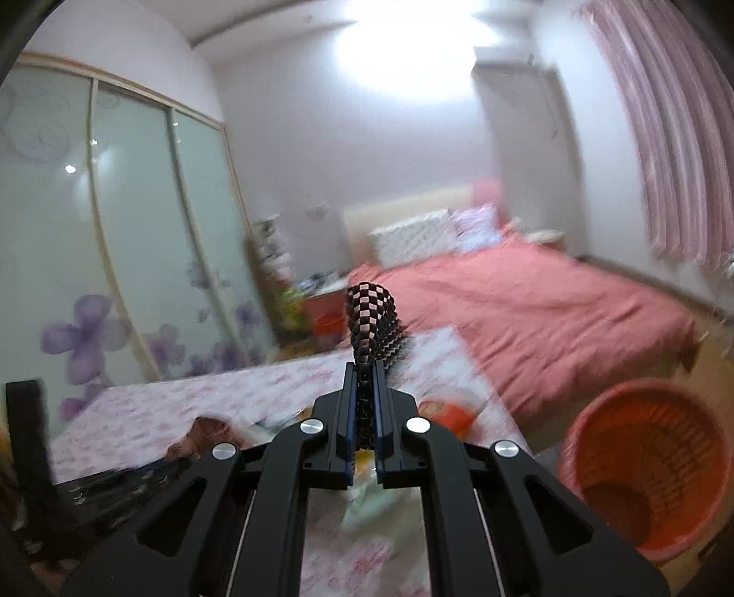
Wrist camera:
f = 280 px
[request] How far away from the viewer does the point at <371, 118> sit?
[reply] 2.1 m
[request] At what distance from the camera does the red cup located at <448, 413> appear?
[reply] 0.3 m
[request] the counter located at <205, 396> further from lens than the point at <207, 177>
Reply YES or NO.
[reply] NO
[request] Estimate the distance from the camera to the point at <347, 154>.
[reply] 2.2 m
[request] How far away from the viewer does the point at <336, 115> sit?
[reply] 2.1 m
